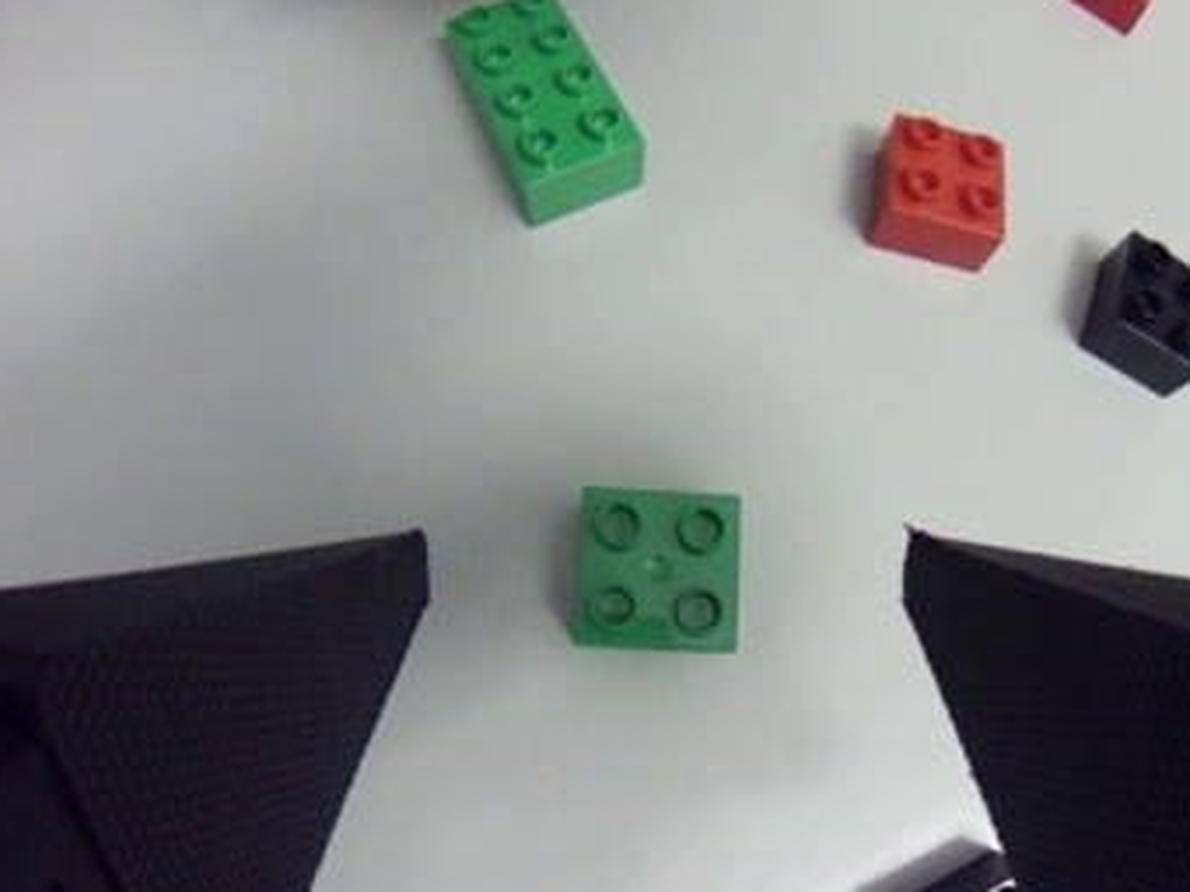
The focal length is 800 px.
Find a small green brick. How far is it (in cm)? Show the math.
Location: (554, 120)
Edge pixels: (487, 127), (602, 75)
Apparent size = sqrt((602 - 487)^2 + (127 - 75)^2) = 126 px
Physical size ≈ 3.1 cm
Depth = focal length * physical size / apparent size = 800 * 3.1 / 126 = 19.7 cm
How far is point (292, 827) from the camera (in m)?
0.07
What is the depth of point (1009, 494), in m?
0.18
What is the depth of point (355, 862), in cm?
13.5
